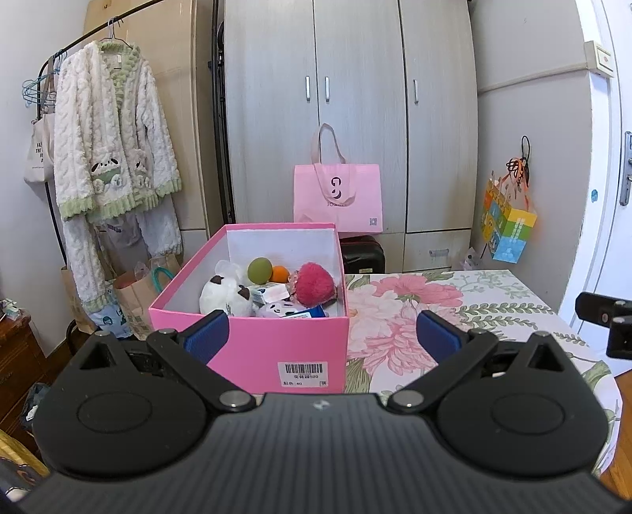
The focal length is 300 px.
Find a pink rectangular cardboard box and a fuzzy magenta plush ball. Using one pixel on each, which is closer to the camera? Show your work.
Pink rectangular cardboard box: pixel (252, 356), depth ~ 27.0 cm
Fuzzy magenta plush ball: pixel (315, 283), depth ~ 42.2 cm
Comparison: 27.0 < 42.2
Closer: pink rectangular cardboard box
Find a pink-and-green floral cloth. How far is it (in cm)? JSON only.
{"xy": [453, 304], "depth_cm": 45.2}
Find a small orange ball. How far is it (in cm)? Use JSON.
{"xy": [279, 273], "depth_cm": 48.4}
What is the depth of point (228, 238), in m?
0.52
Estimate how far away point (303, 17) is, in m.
0.88
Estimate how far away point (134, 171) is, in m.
0.89
